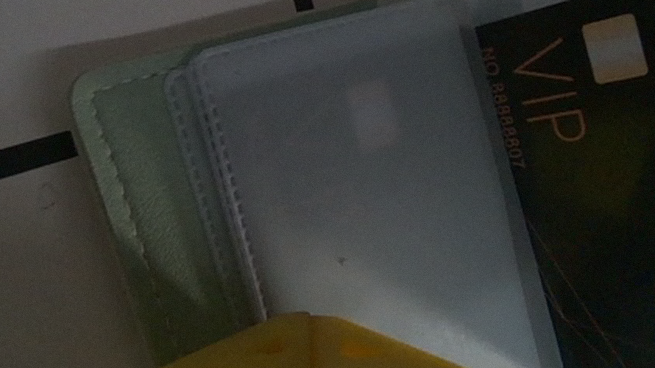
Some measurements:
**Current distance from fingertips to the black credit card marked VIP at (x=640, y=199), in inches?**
2.3 inches

